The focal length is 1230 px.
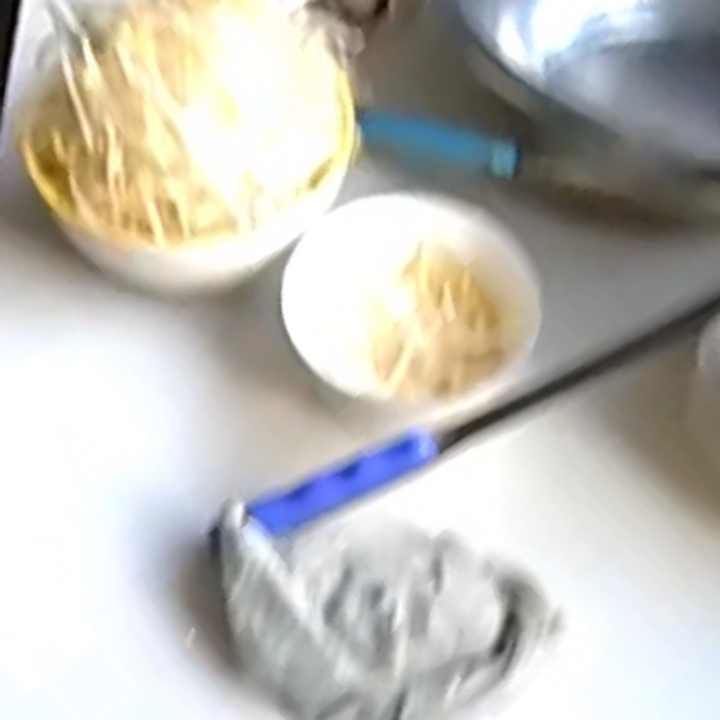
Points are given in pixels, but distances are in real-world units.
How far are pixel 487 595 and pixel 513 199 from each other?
232mm

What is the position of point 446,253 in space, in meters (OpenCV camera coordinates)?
(0.047, -0.056, 0.682)

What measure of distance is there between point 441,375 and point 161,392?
0.163m

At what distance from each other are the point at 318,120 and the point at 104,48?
111 millimetres

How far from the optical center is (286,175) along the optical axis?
0.648 metres

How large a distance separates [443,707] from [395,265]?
251 mm

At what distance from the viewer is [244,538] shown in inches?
22.32

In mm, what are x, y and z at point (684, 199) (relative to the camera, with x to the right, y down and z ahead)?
(159, -76, 624)

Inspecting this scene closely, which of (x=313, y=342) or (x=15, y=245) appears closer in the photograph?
(x=313, y=342)

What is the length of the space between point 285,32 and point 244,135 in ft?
0.178

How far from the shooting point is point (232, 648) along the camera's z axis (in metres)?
0.581

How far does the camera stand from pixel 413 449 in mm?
569

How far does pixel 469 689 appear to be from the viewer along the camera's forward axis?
1.793 feet

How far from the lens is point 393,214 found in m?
0.674

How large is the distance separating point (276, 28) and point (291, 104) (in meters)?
0.036

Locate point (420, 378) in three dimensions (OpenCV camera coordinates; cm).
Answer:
(3.1, 1.1, 64.9)

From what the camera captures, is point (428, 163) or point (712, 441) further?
point (428, 163)

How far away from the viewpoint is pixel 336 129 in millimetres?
654

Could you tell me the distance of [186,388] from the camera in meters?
0.696

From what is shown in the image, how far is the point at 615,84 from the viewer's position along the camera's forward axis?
855 millimetres

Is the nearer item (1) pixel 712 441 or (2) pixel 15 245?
(1) pixel 712 441
